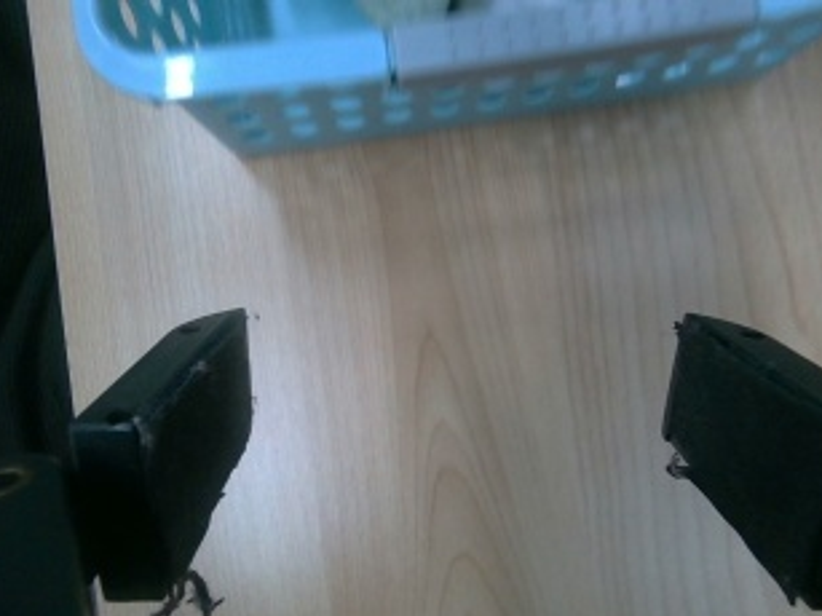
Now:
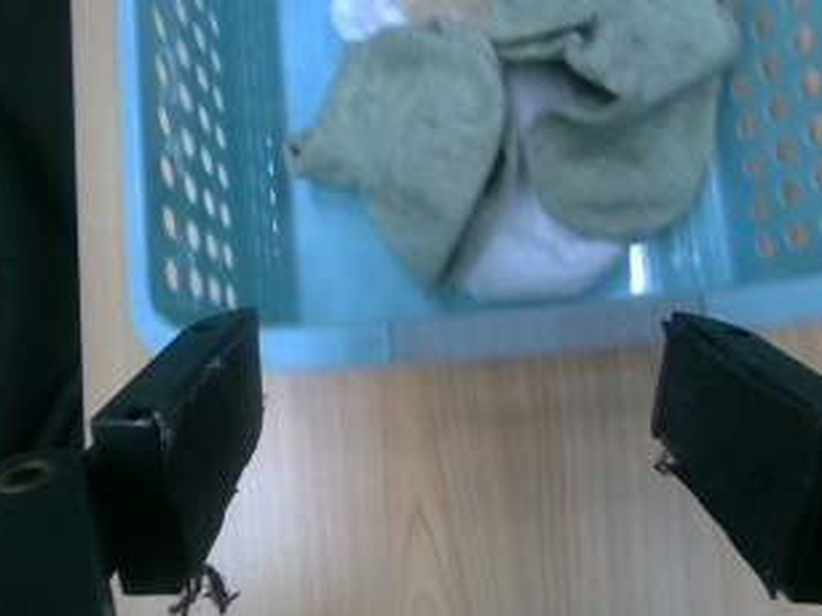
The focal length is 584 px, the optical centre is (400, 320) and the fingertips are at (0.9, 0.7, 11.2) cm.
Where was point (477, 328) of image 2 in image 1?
[487, 25]
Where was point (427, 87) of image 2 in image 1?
out of view
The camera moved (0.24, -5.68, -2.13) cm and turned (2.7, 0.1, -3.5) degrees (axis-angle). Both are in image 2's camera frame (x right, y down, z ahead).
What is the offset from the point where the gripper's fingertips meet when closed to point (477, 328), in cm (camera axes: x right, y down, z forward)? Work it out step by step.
In image 1: (487, 25)
Lens distortion: small
Corrected for the turn = (487, 25) rotated by (-2.7, -0.1, 3.5) degrees = (501, 64)
Shift in y = 64 - 328 = -264 px
Pixels from centre = 64 - 320 = -256 px
Depth = (focal length × move down - pixels from centre × move ahead) / shift = (584 × (-5.68) - (-256) × (-2.13)) / (-264) = (-3317.12 - 545.28) / (-264) = -3862.4 / (-264) = 14.6 cm
Right of the camera = (x - centre x) × depth / focal length = (477 - 400) × 14.6 / 584 = 1.9 cm
Down from the camera = (y - centre y) × depth / focal length = (328 - 320) × 14.6 / 584 = 0.2 cm
From the fingertips = (right, down, depth) - fingertips = (1.9, 0.2, 14.6) - (0.9, 0.7, 11.2) = (1.0, -0.5, 3.4) cm
Between the fingers? no
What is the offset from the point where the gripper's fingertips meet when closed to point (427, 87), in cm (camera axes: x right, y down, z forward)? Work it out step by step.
In image 1: out of view, so can't triangulate
Depth ≈ 18.1 cm
Right of the camera = (x - centre x) × depth / focal length = (427 - 400) × 18.1 / 584 = 0.8 cm
Down from the camera = (y - centre y) × depth / focal length = (87 - 320) × 18.1 / 584 = -7.2 cm
From the fingertips = (right, down, depth) - fingertips = (0.8, -7.2, 18.1) - (0.9, 0.7, 11.2) = (-0.1, -7.9, 6.9) cm
Between the fingers? no
